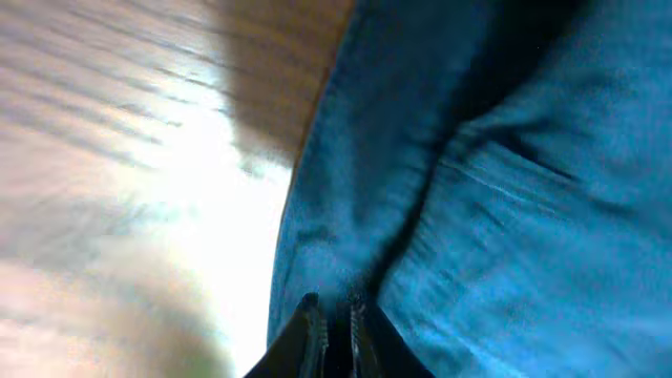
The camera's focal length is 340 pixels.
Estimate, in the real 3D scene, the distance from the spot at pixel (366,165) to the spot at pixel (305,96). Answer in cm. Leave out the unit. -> 2.8
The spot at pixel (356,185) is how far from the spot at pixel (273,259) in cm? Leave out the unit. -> 4.3
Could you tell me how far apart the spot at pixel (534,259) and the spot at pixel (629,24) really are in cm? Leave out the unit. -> 7.4
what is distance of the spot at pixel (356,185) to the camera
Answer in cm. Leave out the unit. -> 10.9
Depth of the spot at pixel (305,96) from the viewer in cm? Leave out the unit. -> 9.9
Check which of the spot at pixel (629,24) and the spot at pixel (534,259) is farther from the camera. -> spot at pixel (534,259)
